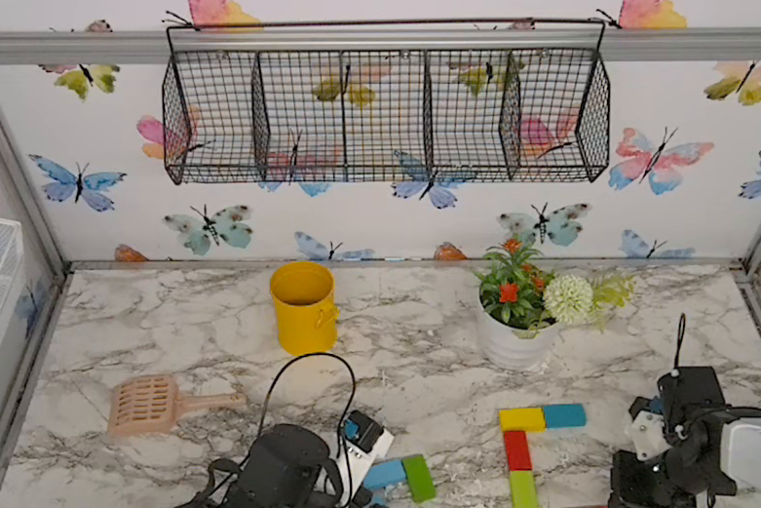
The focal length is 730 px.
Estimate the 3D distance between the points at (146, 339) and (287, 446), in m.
0.578
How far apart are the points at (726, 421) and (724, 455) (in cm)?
3.2
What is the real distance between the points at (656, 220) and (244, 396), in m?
0.721
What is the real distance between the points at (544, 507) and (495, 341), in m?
0.237
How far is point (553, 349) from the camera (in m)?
1.128
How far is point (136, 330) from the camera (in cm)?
115.3
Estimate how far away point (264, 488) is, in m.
0.624
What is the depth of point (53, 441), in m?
1.020
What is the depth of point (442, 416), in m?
1.049
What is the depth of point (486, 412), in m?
1.047
